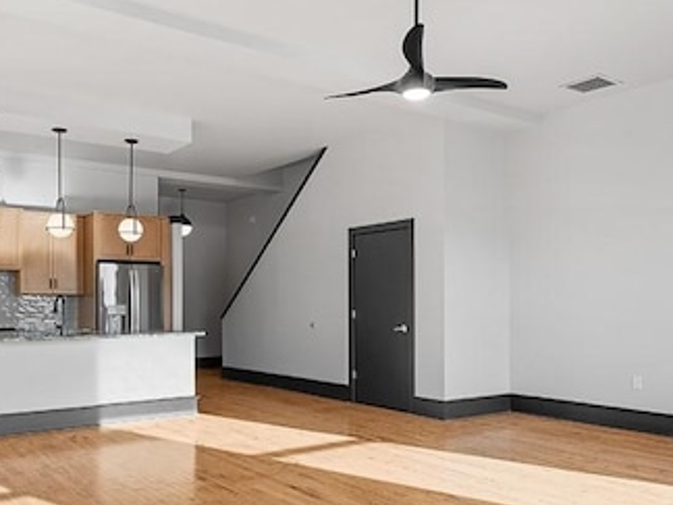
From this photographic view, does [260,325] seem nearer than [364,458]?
No

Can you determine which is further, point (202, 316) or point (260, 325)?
point (202, 316)

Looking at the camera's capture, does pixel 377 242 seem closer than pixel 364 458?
No

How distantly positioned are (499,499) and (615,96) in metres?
4.38

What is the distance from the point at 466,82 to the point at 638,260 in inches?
127

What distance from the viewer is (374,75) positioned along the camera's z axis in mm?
5945

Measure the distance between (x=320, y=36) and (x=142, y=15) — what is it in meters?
1.32

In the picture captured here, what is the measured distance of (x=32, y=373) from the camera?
241 inches

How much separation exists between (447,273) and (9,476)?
4.60 m

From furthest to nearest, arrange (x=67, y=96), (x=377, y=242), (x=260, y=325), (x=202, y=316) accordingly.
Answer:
(x=202, y=316), (x=260, y=325), (x=377, y=242), (x=67, y=96)

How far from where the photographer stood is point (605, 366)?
6.86m

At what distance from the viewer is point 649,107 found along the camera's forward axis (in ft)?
21.9

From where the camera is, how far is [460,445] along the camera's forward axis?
5.82m

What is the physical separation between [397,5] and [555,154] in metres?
3.38

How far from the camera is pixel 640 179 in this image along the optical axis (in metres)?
6.74

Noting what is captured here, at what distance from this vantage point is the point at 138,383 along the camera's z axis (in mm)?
6767

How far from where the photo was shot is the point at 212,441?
5.84 metres

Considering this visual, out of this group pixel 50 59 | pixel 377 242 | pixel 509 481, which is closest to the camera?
pixel 509 481

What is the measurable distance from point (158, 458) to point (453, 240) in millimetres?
3829

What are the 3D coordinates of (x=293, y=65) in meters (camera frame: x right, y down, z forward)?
(-0.34, -1.44, 5.43)

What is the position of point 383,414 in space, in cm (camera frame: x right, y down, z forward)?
(50, 179, 746)

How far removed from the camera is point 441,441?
19.7ft

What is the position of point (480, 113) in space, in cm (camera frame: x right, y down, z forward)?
(143, -138, 715)
